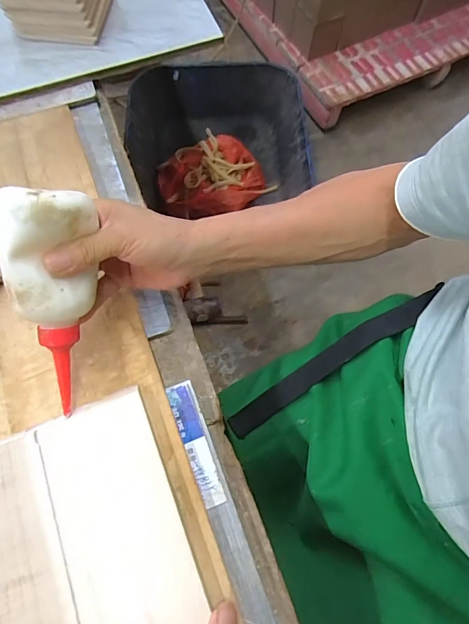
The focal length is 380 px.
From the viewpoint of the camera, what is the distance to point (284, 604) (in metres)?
0.287

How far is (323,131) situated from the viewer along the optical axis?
1324mm

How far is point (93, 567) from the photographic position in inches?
10.96

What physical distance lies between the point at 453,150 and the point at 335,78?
124.0 cm

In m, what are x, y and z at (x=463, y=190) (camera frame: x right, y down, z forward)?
(0.154, -0.082, 0.251)

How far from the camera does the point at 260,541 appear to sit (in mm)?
302

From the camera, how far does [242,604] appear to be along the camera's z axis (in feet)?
0.923

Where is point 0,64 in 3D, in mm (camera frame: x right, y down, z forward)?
(-278, -296, 464)

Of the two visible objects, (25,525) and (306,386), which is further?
(306,386)

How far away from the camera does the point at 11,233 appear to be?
0.832 ft

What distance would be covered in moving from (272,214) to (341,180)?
0.075 metres

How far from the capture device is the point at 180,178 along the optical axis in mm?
1164

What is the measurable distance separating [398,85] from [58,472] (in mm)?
1546

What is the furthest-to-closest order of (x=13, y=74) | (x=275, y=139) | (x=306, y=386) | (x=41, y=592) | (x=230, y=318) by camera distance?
(x=275, y=139)
(x=230, y=318)
(x=13, y=74)
(x=306, y=386)
(x=41, y=592)

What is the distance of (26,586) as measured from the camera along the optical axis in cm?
27.5

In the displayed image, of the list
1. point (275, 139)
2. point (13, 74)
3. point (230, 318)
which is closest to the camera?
point (13, 74)

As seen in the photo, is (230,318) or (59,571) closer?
(59,571)

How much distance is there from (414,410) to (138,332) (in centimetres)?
24.8

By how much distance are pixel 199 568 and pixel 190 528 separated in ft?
0.086

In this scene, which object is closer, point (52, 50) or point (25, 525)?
point (25, 525)

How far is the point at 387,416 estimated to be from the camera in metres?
0.340

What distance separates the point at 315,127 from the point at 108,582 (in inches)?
54.47

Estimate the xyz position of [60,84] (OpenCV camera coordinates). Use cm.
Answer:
(-20.2, -26.5, 45.1)
